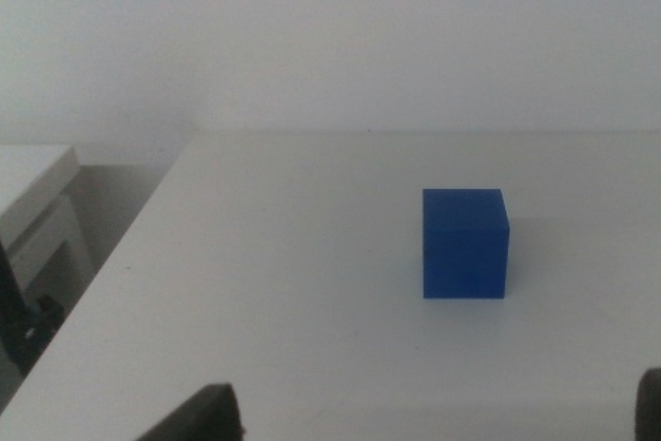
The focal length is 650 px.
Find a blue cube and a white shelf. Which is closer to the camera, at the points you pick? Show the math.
Blue cube: pixel (467, 244), depth ≈ 37.2 cm
White shelf: pixel (15, 186), depth ≈ 52.1 cm
Compare the depths: 37.2 < 52.1
Answer: blue cube
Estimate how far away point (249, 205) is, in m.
0.503
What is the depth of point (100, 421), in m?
0.314
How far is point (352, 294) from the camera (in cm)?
40.4
